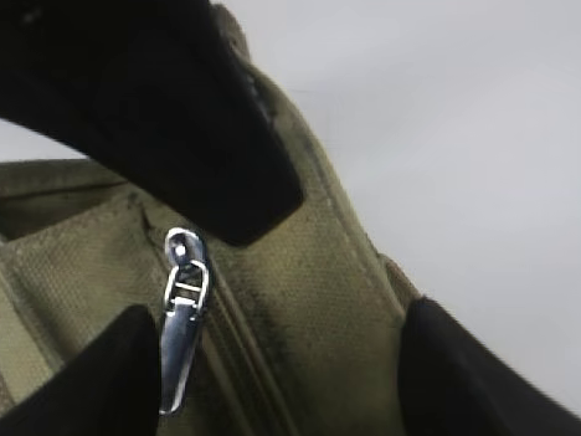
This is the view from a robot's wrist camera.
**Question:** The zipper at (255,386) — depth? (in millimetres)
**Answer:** That's 142 millimetres.

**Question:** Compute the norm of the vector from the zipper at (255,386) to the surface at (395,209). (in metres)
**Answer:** Approximately 0.171 metres.

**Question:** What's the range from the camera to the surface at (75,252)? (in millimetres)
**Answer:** About 142 millimetres.

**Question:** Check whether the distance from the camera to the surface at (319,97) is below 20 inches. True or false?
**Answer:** True

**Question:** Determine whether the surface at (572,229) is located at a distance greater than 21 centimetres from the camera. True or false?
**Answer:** True

